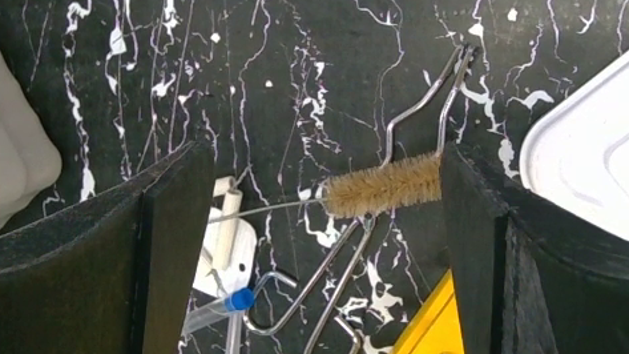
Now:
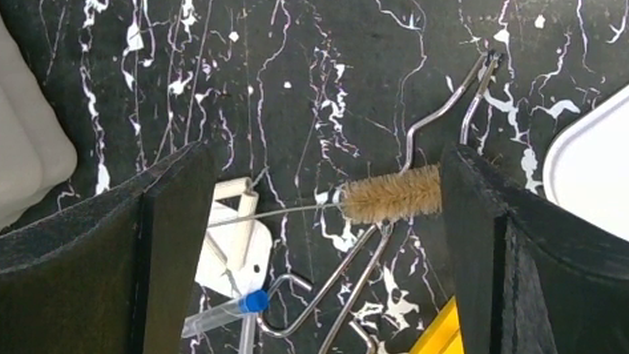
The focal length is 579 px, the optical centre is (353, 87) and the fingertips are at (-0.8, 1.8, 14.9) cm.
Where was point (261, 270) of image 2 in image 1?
[246, 269]
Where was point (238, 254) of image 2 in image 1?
[224, 253]
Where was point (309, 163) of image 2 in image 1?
[291, 160]
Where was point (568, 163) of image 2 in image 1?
[543, 151]
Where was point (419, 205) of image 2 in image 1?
[400, 197]
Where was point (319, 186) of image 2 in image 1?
[302, 183]
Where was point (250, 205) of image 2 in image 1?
[234, 204]
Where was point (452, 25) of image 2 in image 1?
[428, 21]
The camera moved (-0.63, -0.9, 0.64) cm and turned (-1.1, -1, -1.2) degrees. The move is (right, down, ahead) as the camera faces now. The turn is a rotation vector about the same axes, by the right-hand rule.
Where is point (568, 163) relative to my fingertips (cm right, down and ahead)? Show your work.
Match in image 1: (543, 151)
Lens distortion: small
Without the rotation = (543, 151) rotated by (1.1, 1, 1.2) degrees = (553, 144)
Parallax in y = 144 − 163 = -19 px
Pixels from centre = 144 − 87 = 57 px
Depth = (focal length × move down − pixels from centre × move ahead) ÷ parallax = (579 × (-0.9) − 57 × 0.64) ÷ (-19) = (-521.1 − 36.48) ÷ (-19) = -557.58 ÷ (-19) = 29.3 cm
Right of the camera = (x − centre x) × depth ÷ focal length = (568 − 353) × 29.3 ÷ 579 = 10.9 cm
Down from the camera = (y − centre y) × depth ÷ focal length = (163 − 87) × 29.3 ÷ 579 = 3.8 cm
From the fingertips = (right, down, depth) − fingertips = (10.9, 3.8, 29.3) − (-0.8, 1.8, 14.9) = (11.7, 2.0, 14.4) cm
Is that point where the fingertips would close? no
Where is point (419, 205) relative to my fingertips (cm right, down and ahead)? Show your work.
Match in image 1: (400, 197)
Lens distortion: small
Without the rotation = (400, 197) rotated by (1.1, 1, 1.2) degrees = (408, 187)
Parallax in y = 187 − 205 = -18 px
Pixels from centre = 187 − 87 = 100 px
Depth = (focal length × move down − pixels from centre × move ahead) ÷ parallax = (579 × (-0.9) − 100 × 0.64) ÷ (-18) = (-521.1 − 64) ÷ (-18) = -585.1 ÷ (-18) = 32.5 cm
Right of the camera = (x − centre x) × depth ÷ focal length = (419 − 353) × 32.5 ÷ 579 = 3.7 cm
Down from the camera = (y − centre y) × depth ÷ focal length = (205 − 87) × 32.5 ÷ 579 = 6.6 cm
From the fingertips = (right, down, depth) − fingertips = (3.7, 6.6, 32.5) − (-0.8, 1.8, 14.9) = (4.5, 4.8, 17.6) cm
Is that point where the fingertips would close? no
